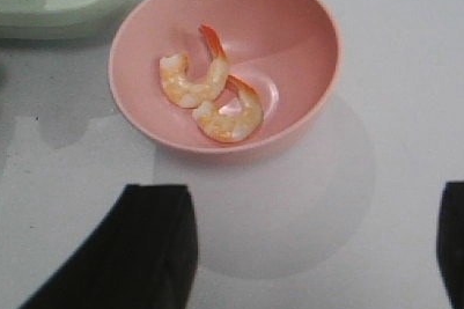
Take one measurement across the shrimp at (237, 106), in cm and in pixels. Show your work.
Actual size ~ 4.4 cm
Endpoints: (207, 136), (255, 90)
Apparent size = sqrt((255 - 207)**2 + (136 - 90)**2) = 66 px
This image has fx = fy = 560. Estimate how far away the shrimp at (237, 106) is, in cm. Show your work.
Depth = focal length * actual size / apparent size = 560 * 4.4 / 66 = 37.3 cm
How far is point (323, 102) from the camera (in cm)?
30.4
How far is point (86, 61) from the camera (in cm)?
40.2
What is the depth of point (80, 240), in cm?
32.7
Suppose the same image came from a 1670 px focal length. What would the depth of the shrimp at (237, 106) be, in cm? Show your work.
Depth = focal length * actual size / apparent size = 1670 * 4.4 / 66 = 111.3 cm
